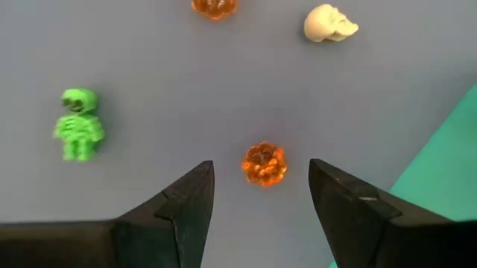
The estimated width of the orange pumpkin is 2.4 cm.
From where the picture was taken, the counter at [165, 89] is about 12.1 cm away.
